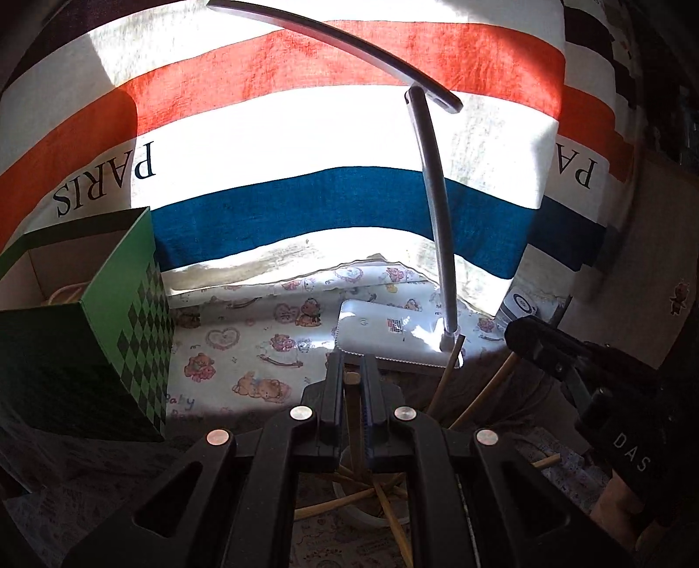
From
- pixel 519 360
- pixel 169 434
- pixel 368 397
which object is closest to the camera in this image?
pixel 368 397

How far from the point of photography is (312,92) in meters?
0.17

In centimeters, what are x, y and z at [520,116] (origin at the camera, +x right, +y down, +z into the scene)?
(12.4, -12.5, 13.1)

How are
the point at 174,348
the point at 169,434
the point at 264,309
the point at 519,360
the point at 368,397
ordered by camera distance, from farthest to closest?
the point at 264,309
the point at 174,348
the point at 169,434
the point at 519,360
the point at 368,397

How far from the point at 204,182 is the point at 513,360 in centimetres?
26.9

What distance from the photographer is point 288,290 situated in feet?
0.93

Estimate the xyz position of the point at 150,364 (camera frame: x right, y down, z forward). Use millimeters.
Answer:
(-146, 53, 154)

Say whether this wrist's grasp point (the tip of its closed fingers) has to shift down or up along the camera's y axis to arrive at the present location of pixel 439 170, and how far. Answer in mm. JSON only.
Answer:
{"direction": "up", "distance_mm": 123}

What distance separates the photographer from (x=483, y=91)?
0.14 m

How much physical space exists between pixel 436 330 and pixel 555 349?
0.572 feet

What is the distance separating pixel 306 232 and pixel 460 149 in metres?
0.16

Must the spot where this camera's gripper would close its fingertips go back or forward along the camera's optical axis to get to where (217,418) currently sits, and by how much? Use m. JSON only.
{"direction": "forward", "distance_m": 0.049}

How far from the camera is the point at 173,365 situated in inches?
7.99

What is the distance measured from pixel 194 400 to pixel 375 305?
0.21 meters

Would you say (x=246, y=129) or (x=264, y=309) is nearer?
(x=246, y=129)

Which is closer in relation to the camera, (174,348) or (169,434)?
(169,434)

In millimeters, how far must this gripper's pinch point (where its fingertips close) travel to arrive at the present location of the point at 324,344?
138

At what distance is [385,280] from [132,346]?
27.8 cm

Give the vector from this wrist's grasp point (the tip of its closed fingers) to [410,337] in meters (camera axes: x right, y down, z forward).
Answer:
(0.063, 0.010, 0.132)

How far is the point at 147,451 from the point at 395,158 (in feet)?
1.21

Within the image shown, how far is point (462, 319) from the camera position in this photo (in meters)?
0.34

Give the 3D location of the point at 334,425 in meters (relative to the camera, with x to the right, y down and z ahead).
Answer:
(-0.004, 0.040, 0.074)

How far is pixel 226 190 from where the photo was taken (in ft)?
0.68

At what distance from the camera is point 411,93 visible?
144 millimetres

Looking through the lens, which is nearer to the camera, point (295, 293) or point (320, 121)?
point (320, 121)

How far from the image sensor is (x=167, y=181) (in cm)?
18.7

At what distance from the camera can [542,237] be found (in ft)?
0.83
